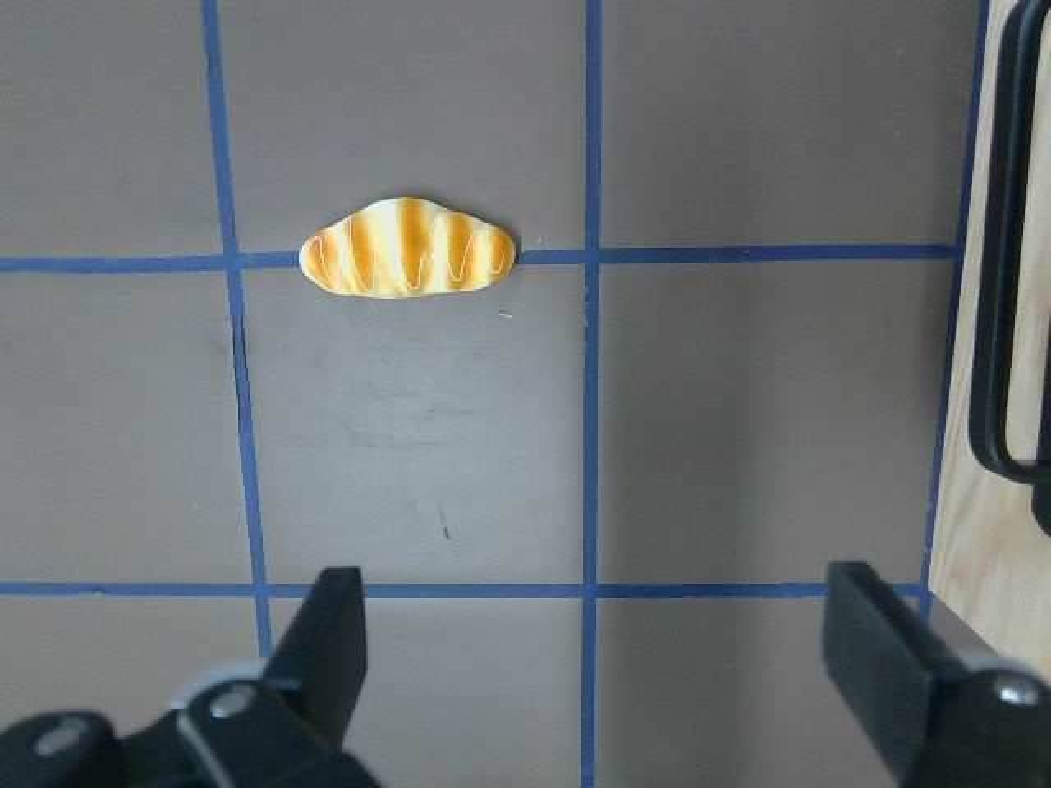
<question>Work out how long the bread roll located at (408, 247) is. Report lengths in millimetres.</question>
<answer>Approx. 135 millimetres</answer>
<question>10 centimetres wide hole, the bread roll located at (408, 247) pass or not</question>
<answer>Yes</answer>
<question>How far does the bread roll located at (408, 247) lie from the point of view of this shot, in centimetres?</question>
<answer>Approx. 47.3 centimetres</answer>
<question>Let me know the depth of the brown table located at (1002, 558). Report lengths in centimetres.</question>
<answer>Approx. 43.9 centimetres</answer>
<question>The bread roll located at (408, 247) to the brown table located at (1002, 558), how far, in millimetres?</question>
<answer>Approx. 394 millimetres</answer>
